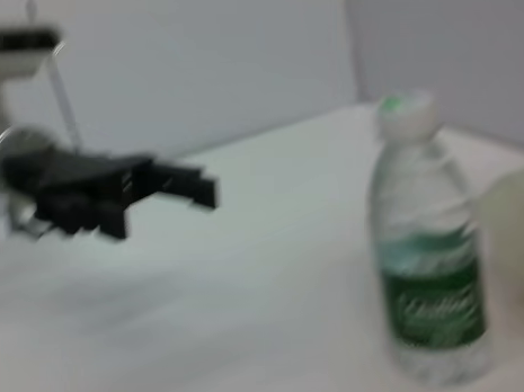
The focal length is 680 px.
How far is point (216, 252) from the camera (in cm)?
64.0
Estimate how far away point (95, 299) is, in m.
0.609
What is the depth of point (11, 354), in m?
0.554
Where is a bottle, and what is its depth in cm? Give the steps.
Pixel: (425, 242)
Opposite edges: (401, 94), (449, 383)
Size in the image = sqrt((449 - 401)^2 + (383 - 94)^2) = 293 px
True size ≈ 17.6 cm
Distance = focal length * true size / size in the image = 680 * 17.6 / 293 = 40.8 cm
